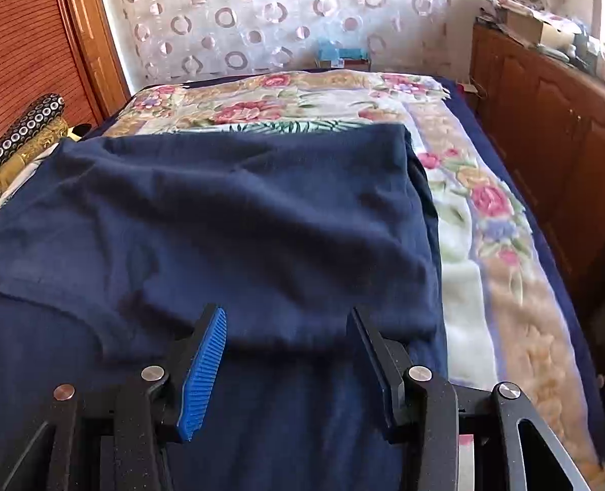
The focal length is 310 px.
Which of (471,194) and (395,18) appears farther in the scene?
(395,18)

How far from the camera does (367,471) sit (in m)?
0.120

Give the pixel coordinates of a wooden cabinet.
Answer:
(561,133)

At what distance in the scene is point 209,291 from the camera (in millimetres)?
194

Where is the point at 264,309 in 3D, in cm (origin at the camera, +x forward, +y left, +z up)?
(18.1, 2.2, -3.8)

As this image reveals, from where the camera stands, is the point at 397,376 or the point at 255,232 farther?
the point at 255,232

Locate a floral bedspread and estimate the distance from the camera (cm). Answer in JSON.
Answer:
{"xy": [480, 214], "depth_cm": 60.0}

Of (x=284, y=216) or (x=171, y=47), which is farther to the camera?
(x=171, y=47)

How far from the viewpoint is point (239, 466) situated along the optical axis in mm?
126

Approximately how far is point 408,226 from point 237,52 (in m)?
2.057

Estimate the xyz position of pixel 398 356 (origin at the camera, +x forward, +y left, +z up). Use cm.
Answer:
(8.5, -2.8, -3.3)

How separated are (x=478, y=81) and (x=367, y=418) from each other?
2.088 meters

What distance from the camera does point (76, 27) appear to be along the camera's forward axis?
830 mm

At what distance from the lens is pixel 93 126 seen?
112.8cm

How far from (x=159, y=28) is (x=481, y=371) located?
240.4cm

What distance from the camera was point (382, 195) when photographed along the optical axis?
21.8cm

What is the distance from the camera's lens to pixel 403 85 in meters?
1.114

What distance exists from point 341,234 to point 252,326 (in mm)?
77

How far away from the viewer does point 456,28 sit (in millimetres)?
1439
